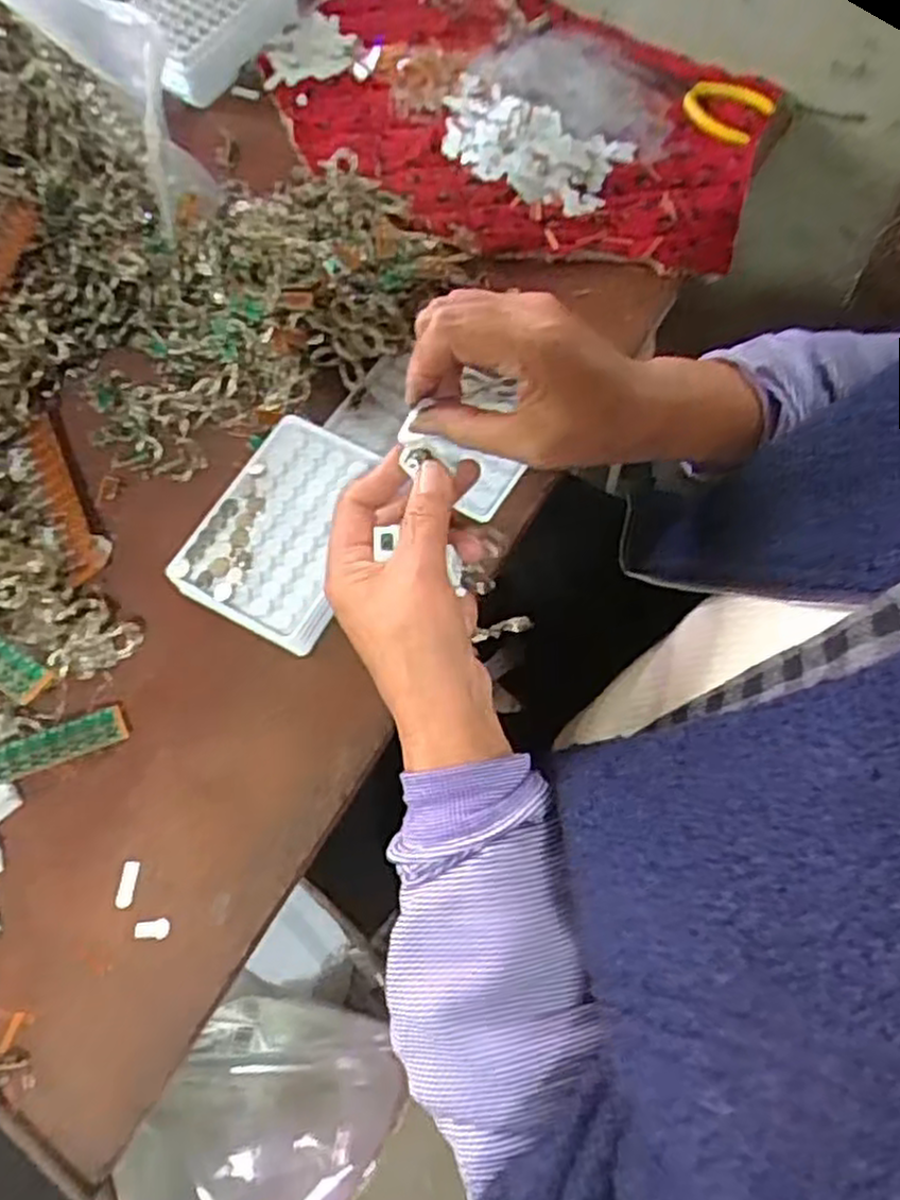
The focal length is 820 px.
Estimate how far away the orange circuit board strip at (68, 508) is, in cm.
51.5
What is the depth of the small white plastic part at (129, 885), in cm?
44.6
